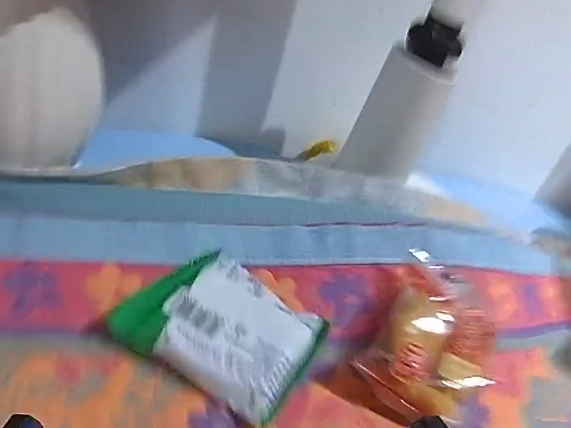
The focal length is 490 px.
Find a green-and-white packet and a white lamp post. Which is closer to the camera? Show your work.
Green-and-white packet: pixel (224, 335), depth ≈ 19.9 cm
White lamp post: pixel (422, 77), depth ≈ 24.9 cm
Comparison: 19.9 < 24.9
Closer to the camera: green-and-white packet
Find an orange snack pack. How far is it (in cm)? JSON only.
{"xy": [422, 355], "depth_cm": 20.1}
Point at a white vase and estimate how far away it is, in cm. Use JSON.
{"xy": [17, 85], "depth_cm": 20.2}
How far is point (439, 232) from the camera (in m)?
0.277
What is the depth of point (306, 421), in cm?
20.2
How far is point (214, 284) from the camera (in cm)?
21.4
